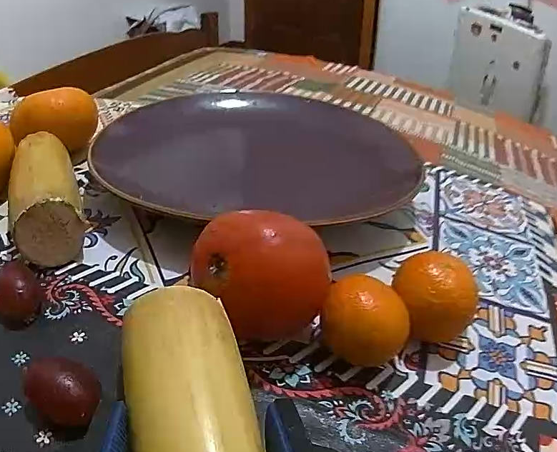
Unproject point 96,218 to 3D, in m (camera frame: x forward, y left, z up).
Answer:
(0.222, 0.096, 0.006)

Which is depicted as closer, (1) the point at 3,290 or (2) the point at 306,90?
(1) the point at 3,290

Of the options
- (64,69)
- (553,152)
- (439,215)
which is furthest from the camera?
(553,152)

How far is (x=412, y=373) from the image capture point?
0.519 ft

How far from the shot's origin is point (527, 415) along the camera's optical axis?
144 millimetres

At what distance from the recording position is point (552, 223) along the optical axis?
278 millimetres

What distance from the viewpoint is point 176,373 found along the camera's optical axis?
10.1 cm

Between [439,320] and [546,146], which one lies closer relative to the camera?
[439,320]

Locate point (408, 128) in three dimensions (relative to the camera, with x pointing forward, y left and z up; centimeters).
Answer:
(91.6, -28.4, 21.4)

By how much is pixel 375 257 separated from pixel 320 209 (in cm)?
3.6

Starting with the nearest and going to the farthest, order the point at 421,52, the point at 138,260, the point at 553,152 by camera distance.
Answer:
the point at 138,260 < the point at 553,152 < the point at 421,52

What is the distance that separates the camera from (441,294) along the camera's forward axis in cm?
15.7

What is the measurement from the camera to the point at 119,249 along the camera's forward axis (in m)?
0.200

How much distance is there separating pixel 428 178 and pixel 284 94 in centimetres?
12.7

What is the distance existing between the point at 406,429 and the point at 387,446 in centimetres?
1.0

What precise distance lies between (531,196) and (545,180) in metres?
0.132

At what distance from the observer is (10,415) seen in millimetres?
117

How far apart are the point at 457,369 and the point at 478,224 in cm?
12.4

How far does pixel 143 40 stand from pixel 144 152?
986mm

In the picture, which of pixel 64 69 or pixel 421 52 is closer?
pixel 64 69

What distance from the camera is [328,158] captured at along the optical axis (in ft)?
0.913

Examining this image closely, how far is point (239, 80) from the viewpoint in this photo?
3.610 feet

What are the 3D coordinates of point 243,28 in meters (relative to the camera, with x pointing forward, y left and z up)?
(2.823, 0.180, 1.365)
